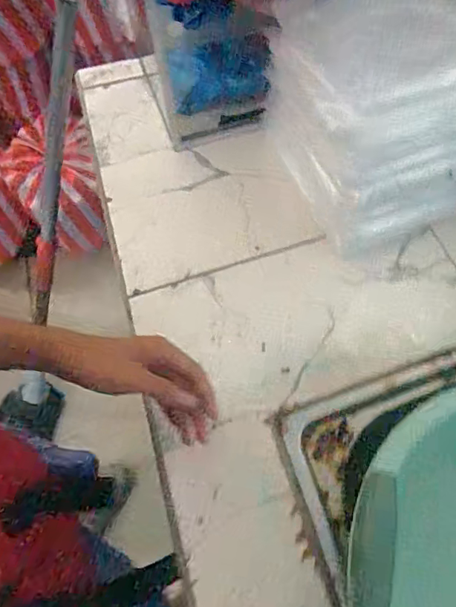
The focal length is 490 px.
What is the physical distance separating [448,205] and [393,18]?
0.801ft

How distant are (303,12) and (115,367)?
48.4 cm

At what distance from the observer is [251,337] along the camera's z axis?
0.578 metres

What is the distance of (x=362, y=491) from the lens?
50.6 cm

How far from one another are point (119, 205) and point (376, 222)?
0.347 meters

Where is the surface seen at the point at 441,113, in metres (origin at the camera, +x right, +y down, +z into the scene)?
(0.226, -0.201, 0.471)

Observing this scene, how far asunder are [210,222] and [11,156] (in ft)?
3.119

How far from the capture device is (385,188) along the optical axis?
1.775 feet

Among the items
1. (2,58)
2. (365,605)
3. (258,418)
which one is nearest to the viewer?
(365,605)

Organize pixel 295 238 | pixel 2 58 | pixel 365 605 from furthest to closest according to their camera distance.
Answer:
pixel 2 58, pixel 295 238, pixel 365 605

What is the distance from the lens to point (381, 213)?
574mm

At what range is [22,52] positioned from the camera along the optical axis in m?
1.273

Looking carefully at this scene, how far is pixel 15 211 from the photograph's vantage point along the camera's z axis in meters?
1.377

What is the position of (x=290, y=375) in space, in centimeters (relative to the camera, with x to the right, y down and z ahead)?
(7.1, 7.5, 55.8)

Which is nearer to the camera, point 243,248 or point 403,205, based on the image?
point 403,205

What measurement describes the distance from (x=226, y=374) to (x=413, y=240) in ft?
0.961

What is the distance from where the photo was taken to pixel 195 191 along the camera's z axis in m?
0.681

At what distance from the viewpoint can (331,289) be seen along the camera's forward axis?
23.45 inches

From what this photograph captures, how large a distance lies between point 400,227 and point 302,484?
319mm

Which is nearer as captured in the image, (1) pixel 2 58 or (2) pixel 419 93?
(2) pixel 419 93

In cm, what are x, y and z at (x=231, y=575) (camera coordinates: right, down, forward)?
(0.7, 23.6, 48.5)

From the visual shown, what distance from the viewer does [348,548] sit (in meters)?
0.488

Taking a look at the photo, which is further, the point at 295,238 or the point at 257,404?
the point at 295,238
